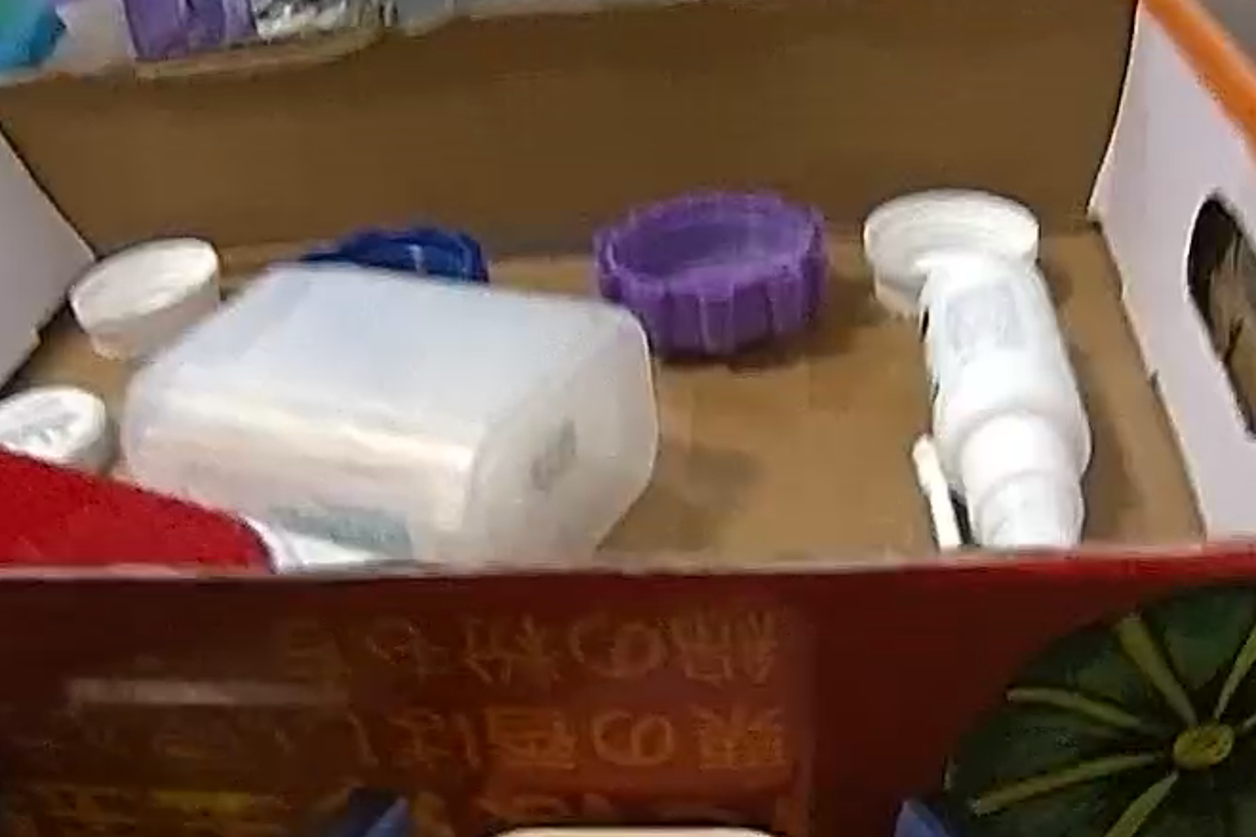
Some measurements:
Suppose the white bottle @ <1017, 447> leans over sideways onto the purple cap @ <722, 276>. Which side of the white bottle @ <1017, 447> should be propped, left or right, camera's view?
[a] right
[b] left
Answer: b
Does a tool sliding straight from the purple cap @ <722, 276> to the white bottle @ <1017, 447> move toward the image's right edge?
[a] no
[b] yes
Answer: b
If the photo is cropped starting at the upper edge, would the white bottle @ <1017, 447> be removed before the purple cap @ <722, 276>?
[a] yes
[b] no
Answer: b
